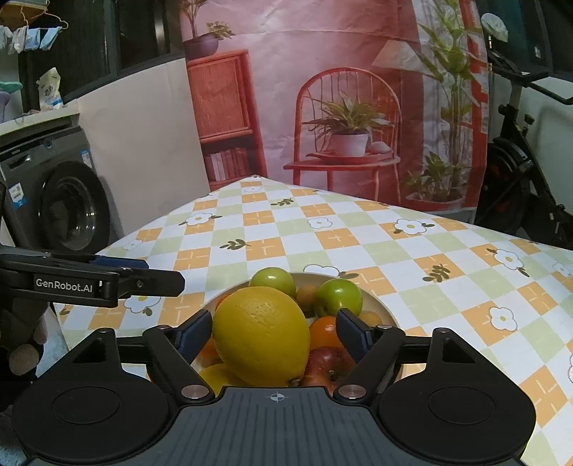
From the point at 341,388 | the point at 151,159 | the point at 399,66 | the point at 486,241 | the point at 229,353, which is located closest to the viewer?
the point at 341,388

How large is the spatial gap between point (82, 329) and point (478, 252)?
57.7 cm

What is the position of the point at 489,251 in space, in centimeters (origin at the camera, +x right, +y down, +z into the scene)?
(33.5, 0.1, 31.7)

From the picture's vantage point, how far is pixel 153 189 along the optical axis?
123.3 cm

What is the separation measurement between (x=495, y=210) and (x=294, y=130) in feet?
3.464

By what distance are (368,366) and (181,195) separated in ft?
4.351

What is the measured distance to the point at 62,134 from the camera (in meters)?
0.852

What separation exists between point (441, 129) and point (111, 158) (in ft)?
5.038

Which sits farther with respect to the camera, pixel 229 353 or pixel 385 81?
pixel 385 81

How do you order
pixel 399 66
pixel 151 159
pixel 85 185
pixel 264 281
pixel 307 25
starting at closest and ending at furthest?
pixel 264 281 → pixel 307 25 → pixel 399 66 → pixel 85 185 → pixel 151 159

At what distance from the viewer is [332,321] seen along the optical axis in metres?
0.205

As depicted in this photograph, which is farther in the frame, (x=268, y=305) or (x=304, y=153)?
(x=304, y=153)

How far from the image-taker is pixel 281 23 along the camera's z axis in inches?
25.51

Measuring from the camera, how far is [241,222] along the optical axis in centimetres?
48.6

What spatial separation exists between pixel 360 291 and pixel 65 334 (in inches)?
14.72

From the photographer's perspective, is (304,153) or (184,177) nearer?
(304,153)

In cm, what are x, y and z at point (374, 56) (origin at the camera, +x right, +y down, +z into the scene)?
(35.5, -69.2, 71.6)

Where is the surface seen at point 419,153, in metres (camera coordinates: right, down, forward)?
(0.588, -0.394, 0.921)

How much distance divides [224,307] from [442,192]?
3.953 feet

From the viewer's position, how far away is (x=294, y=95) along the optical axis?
0.796m

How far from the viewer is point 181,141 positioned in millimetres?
1126

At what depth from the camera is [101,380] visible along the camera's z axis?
0.053 metres

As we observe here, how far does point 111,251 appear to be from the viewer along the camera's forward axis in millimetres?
453
